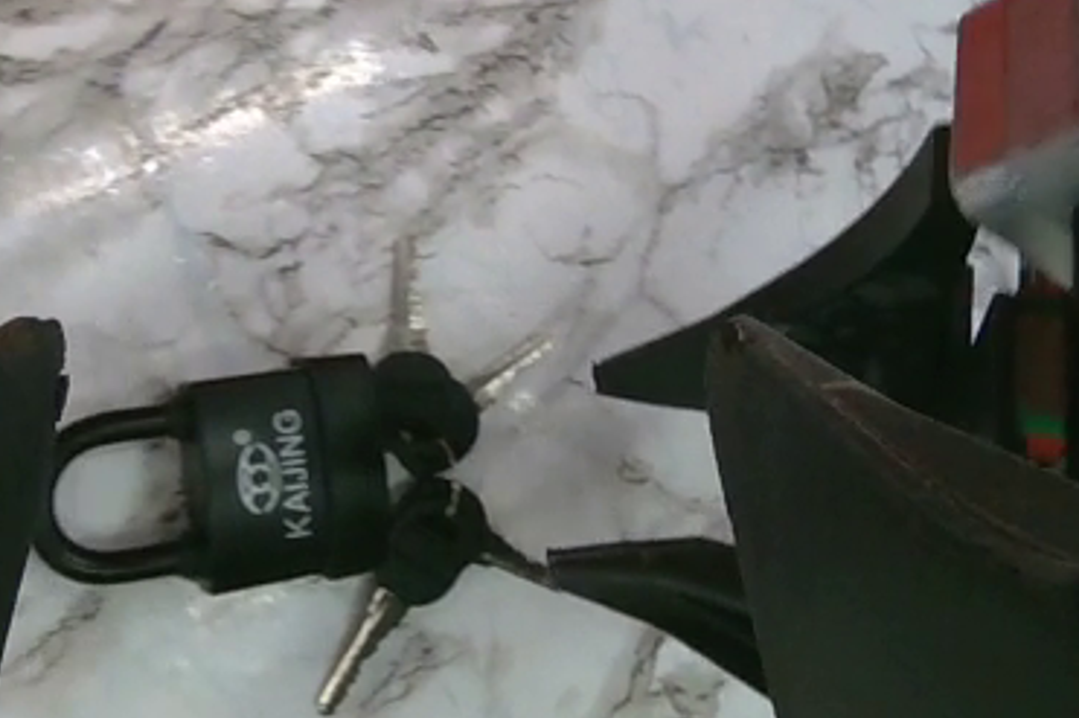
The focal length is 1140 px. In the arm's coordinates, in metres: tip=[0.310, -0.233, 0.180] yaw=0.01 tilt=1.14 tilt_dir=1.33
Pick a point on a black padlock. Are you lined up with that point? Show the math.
Black padlock: pixel (283, 449)
Spot straight below the gripper: (104, 393)
Offset right in the picture ≈ 0.039 m
Offset up in the picture ≈ -0.013 m
Picture right, in the arm's axes = (cos(yaw), sin(yaw)) = (cos(0.01), sin(0.01)) = (1.000, 0.010)
Picture up, in the arm's axes = (-sin(yaw), cos(yaw)) = (-0.010, 1.000)
Move = offset right × picture right + offset up × picture up = 0.039 × (1.000, 0.010) + (-0.013) × (-0.010, 1.000) = (0.039, -0.013) m
Target = tip + move = (0.310, -0.233) + (0.039, -0.013) = (0.349, -0.246) m
Length of the move = √(0.039² + (-0.013)²) = 0.041 m
Lined up (within 0.02 m)? 0.041 ≥ 0.02, so no
